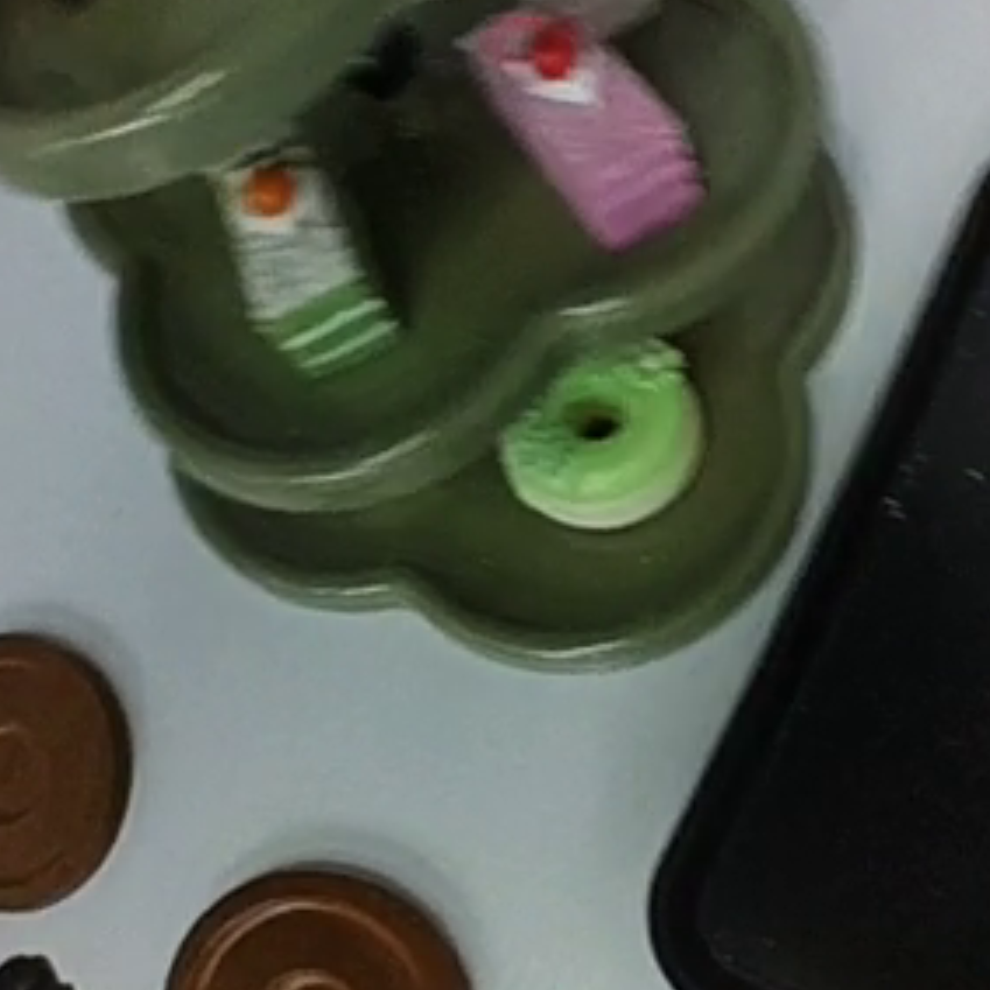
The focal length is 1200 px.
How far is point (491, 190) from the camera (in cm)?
32.8
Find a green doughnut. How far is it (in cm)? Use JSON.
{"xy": [603, 456], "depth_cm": 40.0}
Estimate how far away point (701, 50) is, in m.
0.333
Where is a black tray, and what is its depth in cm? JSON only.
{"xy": [967, 781], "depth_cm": 36.8}
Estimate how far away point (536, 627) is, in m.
0.404
